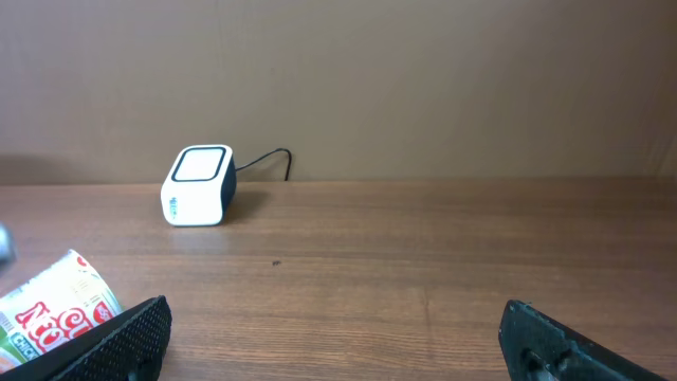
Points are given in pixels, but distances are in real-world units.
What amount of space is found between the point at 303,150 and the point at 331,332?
1.208 ft

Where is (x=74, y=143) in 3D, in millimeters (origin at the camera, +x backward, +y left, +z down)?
(-650, 499, -88)

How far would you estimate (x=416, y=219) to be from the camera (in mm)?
498

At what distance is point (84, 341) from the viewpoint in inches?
2.63

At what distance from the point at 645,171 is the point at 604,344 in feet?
1.491

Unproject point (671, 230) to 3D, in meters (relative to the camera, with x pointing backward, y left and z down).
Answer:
(-0.445, -0.439, 0.053)

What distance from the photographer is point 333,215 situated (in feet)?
1.702

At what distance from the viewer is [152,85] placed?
0.589 meters

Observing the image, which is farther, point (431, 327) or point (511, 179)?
point (511, 179)

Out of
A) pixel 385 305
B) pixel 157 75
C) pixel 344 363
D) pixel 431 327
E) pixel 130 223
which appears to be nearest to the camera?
pixel 344 363

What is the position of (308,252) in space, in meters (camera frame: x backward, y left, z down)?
(-0.437, 0.034, 0.080)

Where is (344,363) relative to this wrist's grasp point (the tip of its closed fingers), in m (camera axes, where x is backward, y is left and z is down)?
(-0.195, -0.008, 0.113)

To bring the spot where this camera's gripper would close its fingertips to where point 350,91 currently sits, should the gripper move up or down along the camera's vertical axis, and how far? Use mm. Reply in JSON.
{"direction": "up", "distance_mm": 197}

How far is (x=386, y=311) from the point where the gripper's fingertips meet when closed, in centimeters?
26.7

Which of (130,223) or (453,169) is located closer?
(130,223)

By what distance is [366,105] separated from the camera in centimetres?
57.7

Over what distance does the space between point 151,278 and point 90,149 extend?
1.314 feet

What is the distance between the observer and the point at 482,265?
40.0 centimetres

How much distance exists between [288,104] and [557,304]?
0.469 metres

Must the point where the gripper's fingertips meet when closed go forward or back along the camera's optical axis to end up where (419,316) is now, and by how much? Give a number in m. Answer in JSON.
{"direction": "forward", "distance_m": 0.238}

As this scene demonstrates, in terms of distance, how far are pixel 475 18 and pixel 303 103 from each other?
0.295m

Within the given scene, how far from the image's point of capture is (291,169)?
0.640 meters

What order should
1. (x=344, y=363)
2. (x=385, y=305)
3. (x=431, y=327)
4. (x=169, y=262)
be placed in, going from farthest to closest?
(x=169, y=262), (x=385, y=305), (x=431, y=327), (x=344, y=363)

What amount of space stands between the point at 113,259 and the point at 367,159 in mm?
415

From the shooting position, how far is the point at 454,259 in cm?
41.0

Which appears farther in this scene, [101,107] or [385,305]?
[101,107]

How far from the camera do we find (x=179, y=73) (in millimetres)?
577
